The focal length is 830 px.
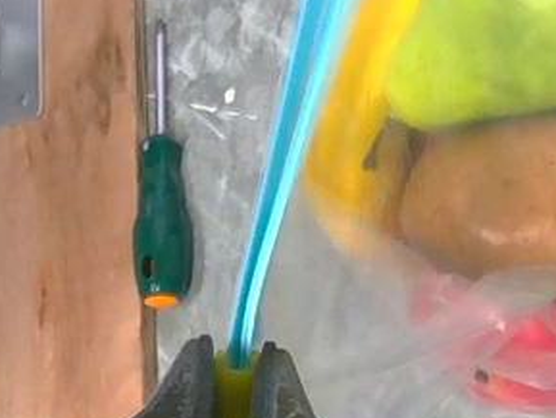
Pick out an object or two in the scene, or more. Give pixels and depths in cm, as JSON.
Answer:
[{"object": "bag", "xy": [358, 361], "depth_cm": 36.3}]

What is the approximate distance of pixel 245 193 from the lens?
16.15 inches

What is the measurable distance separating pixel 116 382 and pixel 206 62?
171mm

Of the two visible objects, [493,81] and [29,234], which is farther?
[29,234]

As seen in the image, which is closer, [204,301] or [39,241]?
[204,301]

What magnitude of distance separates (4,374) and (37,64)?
0.564ft

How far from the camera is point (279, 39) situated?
1.400 feet

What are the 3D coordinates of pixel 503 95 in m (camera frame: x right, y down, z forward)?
(0.060, -0.030, 0.224)

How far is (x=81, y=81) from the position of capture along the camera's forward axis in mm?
457

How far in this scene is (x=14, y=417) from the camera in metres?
0.416

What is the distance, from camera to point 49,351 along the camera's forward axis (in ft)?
1.370

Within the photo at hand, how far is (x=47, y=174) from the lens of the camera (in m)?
0.449

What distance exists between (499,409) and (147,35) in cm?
27.1

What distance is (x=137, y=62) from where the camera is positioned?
44.9 centimetres

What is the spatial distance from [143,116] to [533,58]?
0.860 feet

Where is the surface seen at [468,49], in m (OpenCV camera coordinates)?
(0.051, -0.042, 0.226)

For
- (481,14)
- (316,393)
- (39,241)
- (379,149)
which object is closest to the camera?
(481,14)

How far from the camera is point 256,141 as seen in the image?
16.36 inches
